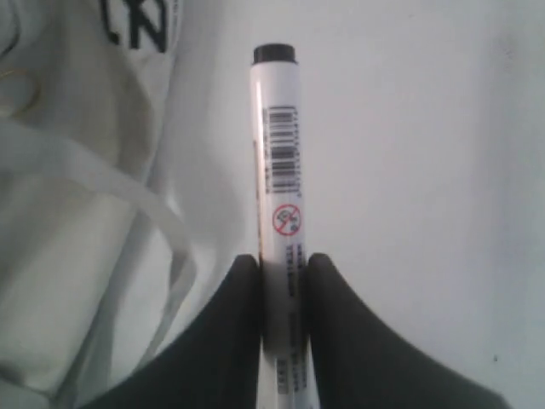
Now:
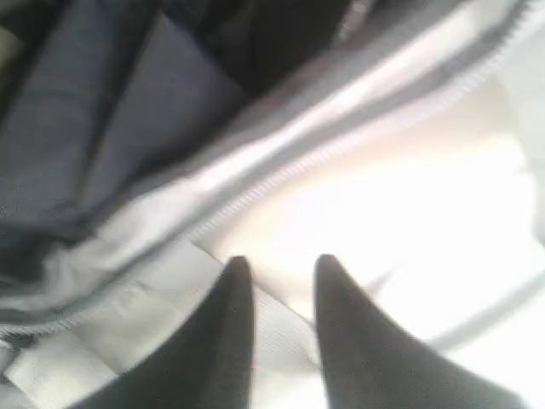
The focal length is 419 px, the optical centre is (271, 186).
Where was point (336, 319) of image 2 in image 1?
on the gripper
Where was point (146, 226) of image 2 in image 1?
out of view
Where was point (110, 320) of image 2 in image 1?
out of view
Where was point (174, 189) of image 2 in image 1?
out of view
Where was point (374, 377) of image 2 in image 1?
on the gripper
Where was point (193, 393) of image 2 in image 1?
on the gripper
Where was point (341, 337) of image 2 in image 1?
on the gripper
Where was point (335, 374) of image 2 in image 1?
on the gripper
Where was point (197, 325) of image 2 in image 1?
on the gripper
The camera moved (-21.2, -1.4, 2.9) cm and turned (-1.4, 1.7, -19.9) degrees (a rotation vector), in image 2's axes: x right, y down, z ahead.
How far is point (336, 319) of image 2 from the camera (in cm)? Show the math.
Match in image 1: it moves with the camera, so can't triangulate
Depth ≈ 9.8 cm
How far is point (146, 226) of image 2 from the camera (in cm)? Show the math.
Match in image 1: out of view, so can't triangulate
Depth ≈ 19.4 cm
